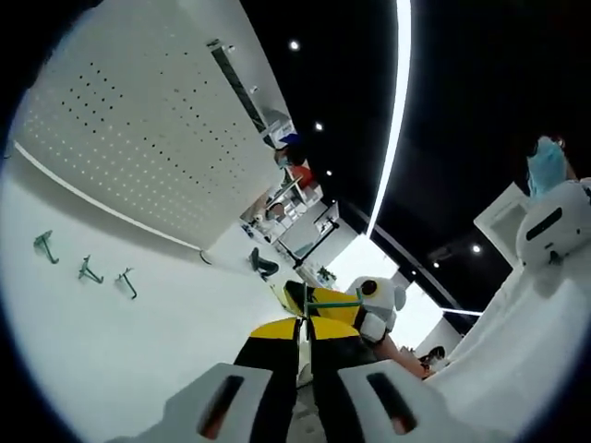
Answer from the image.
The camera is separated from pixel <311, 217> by 231.6 in.
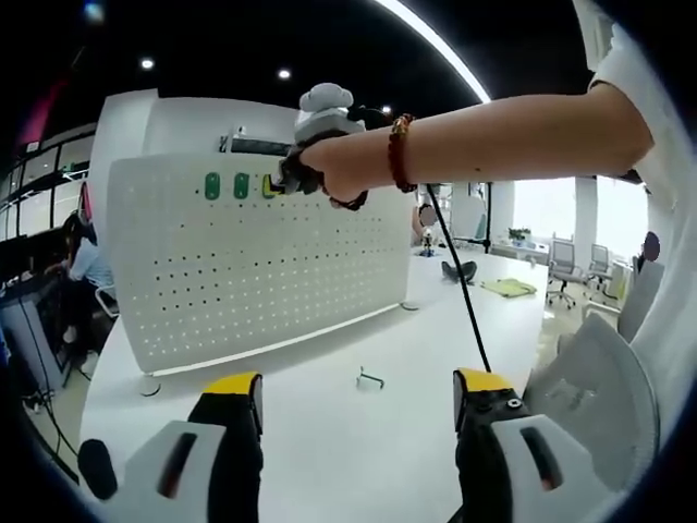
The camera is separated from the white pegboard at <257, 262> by 15.0 in.
